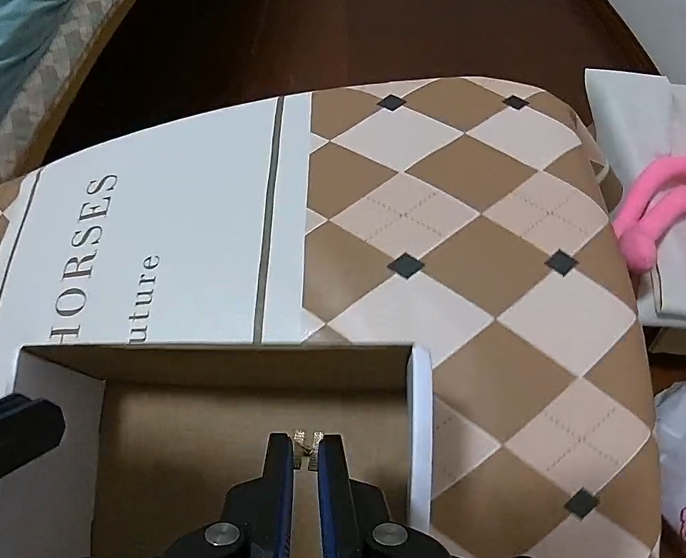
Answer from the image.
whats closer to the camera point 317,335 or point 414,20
point 317,335
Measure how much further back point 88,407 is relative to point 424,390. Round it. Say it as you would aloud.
seven centimetres
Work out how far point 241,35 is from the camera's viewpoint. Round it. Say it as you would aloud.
one hundred nine centimetres
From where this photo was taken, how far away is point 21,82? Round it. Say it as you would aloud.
forty-one centimetres
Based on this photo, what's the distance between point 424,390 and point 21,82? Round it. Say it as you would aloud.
fifty-nine centimetres
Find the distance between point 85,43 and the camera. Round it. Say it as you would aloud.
fifty-one centimetres
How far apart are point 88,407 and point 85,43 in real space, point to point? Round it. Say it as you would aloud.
fifty-nine centimetres
